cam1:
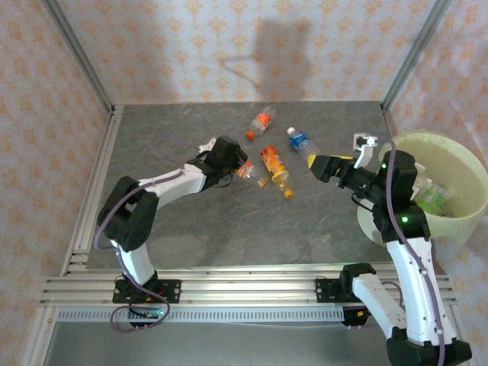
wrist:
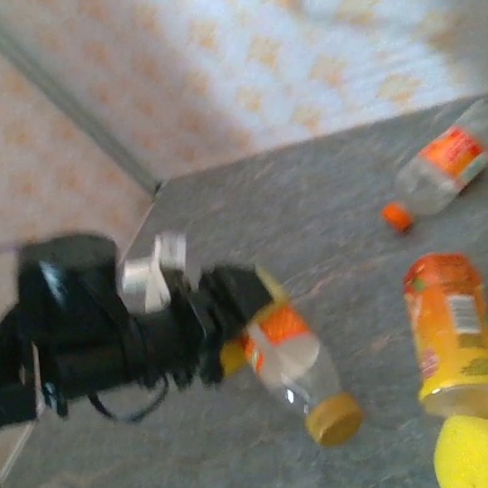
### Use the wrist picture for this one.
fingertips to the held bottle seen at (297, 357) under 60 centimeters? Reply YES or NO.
YES.

